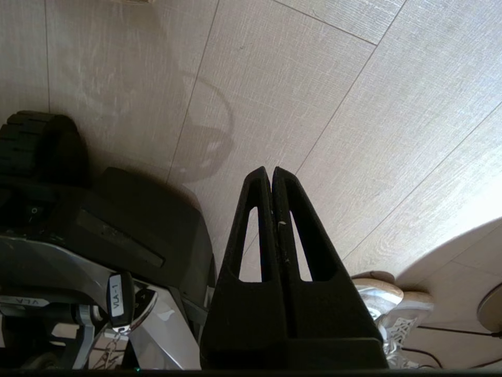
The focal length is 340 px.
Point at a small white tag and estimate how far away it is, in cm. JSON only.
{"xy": [114, 280], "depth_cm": 35.7}
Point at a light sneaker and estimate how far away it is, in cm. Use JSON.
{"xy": [381, 295], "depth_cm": 71.4}
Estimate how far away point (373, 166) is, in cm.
54.7
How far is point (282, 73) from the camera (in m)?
0.452
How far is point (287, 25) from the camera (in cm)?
41.1
